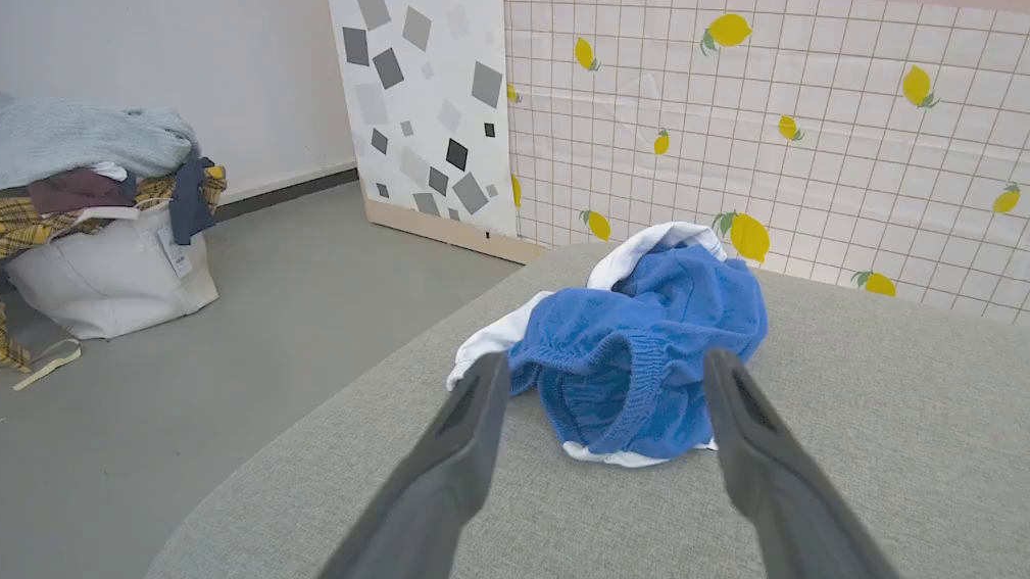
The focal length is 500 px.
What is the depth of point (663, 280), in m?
0.306
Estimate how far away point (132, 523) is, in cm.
68.0
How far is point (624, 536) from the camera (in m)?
0.244
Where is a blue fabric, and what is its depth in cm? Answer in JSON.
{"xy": [614, 346], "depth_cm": 25.4}
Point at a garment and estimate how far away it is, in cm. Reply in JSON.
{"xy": [42, 137], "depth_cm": 86.4}
